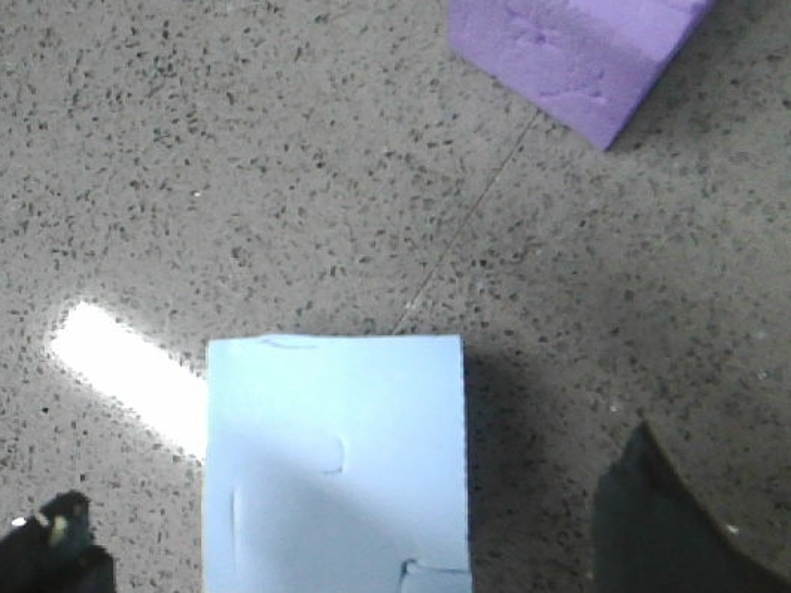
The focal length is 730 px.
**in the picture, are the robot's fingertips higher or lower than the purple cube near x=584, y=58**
lower

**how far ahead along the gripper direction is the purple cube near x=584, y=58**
about 4.0 in

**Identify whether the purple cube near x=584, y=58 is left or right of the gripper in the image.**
right

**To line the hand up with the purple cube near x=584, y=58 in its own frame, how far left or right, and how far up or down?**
2.4 in right, 2.8 in up

